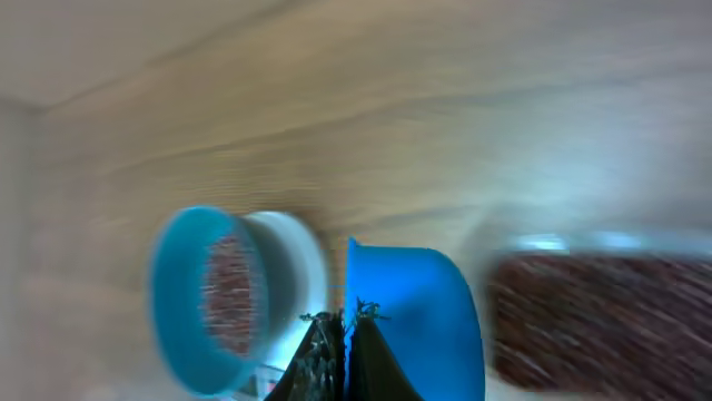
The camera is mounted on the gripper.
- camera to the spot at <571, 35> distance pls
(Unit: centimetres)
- roughly 26.8 cm
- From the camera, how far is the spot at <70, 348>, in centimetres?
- roughly 67.3 cm
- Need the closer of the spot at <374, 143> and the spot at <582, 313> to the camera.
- the spot at <582, 313>
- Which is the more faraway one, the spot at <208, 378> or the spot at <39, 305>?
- the spot at <39, 305>
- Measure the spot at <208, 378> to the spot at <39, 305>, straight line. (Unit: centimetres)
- roughly 69.4 cm
